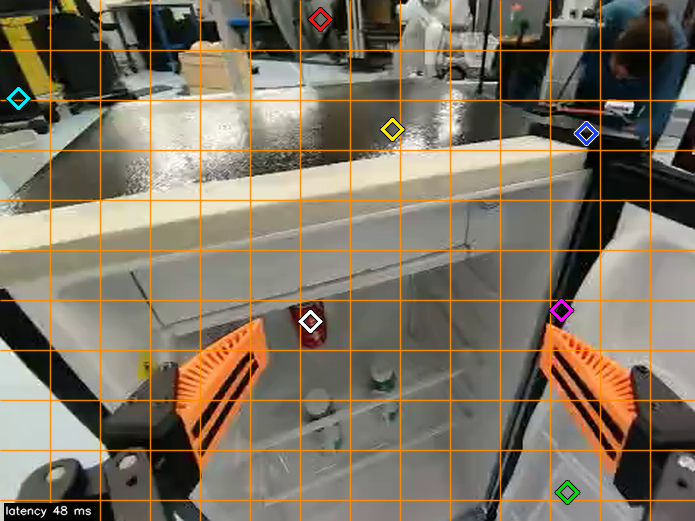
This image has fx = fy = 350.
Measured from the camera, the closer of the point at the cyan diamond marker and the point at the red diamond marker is the point at the cyan diamond marker.
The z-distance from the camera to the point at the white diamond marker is 612 millimeters.
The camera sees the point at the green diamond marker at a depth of 360 millimeters.
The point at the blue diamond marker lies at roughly 268 millimeters from the camera.
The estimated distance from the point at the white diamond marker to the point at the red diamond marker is 7447 millimeters.
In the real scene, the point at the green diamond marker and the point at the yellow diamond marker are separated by 447 millimeters, point to point.
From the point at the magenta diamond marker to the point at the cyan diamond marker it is 4907 millimeters.
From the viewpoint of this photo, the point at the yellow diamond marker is 350 millimeters away.
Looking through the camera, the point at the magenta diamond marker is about 366 millimeters away.
